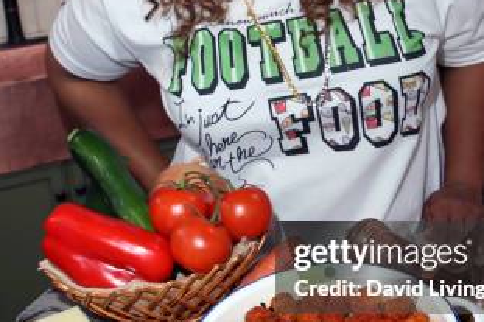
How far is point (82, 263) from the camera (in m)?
1.032
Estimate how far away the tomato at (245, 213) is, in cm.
104.1
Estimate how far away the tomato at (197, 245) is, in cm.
98.9
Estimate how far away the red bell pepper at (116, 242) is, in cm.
103.3
